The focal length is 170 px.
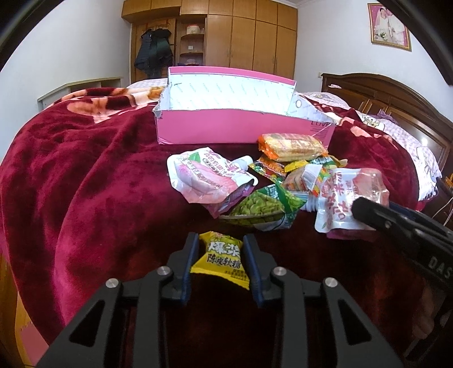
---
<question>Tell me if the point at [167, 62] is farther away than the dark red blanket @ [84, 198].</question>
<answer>Yes.</answer>
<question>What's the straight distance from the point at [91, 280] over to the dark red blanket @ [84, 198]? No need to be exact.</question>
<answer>Close to 84 mm.</answer>
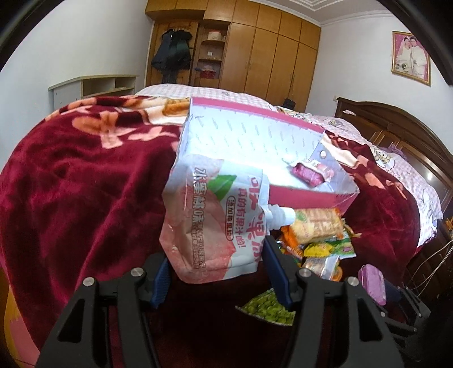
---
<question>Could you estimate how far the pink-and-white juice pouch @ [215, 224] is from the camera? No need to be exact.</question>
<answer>That's 95 mm.</answer>
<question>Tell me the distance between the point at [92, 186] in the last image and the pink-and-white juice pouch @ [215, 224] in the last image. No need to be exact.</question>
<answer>I'd say 169 mm.</answer>
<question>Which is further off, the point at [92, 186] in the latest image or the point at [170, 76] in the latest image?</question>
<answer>Probably the point at [170, 76] in the latest image.</answer>
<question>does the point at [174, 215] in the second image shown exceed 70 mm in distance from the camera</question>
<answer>Yes.</answer>
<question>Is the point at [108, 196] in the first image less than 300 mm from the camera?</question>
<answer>Yes.</answer>
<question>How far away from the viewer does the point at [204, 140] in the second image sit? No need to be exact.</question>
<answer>Depth: 314 mm.</answer>
